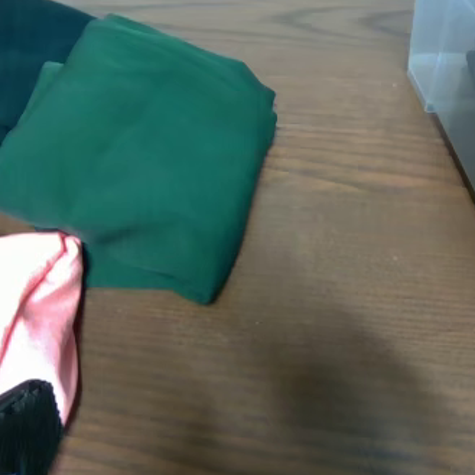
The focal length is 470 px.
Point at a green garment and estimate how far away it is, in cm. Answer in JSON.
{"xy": [126, 163], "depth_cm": 23.8}
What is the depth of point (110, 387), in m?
0.23
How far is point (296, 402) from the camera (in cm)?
22.0
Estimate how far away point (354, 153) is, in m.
0.34
